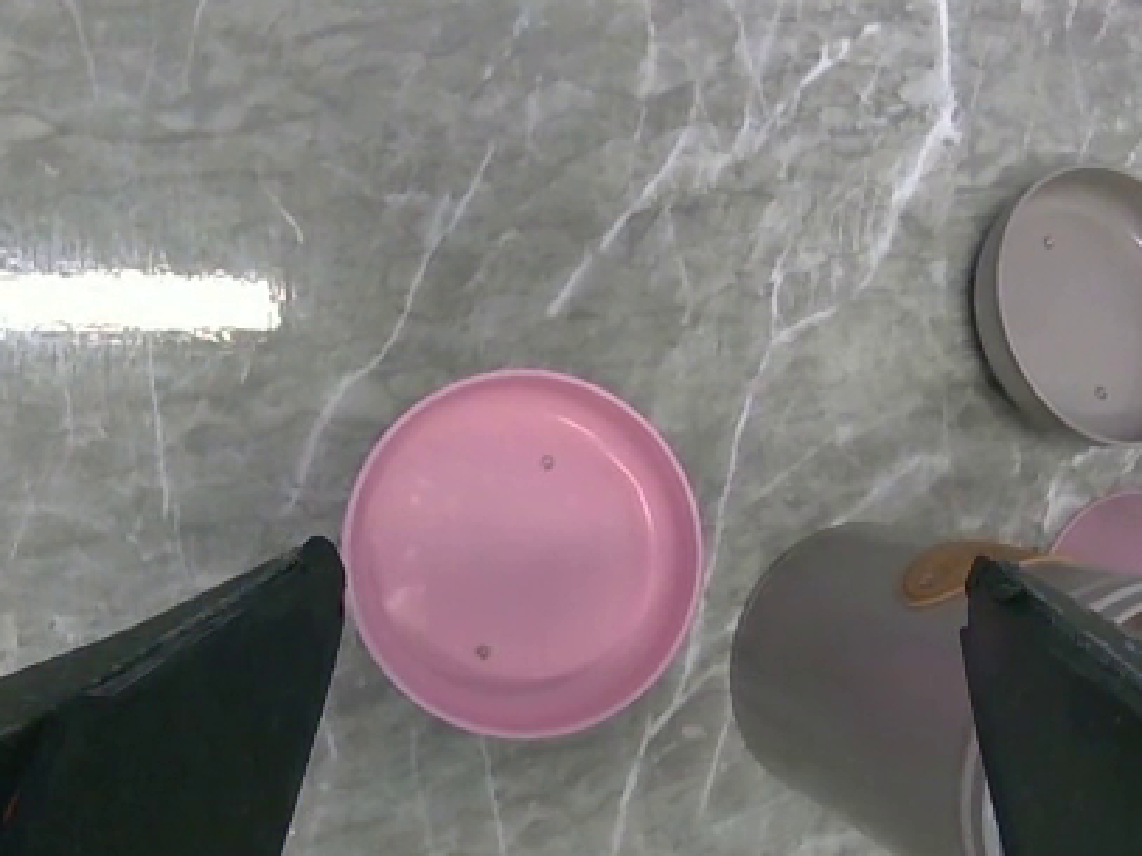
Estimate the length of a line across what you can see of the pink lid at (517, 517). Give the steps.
Actual size ≈ 11.3 cm
Edges: (494, 375), (554, 735)
Size in pixels = sqrt((554 - 494)^2 + (735 - 375)^2) = 365 px
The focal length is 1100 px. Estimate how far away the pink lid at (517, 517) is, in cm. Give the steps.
Distance from the camera = focal length * actual size / size in pixels = 1100 * 11.3 / 365 = 34.1 cm
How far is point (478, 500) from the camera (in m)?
0.350
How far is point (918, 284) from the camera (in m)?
0.422
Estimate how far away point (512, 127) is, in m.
0.357
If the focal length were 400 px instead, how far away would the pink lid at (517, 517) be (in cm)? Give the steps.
Distance from the camera = focal length * actual size / size in pixels = 400 * 11.3 / 365 = 12.4 cm
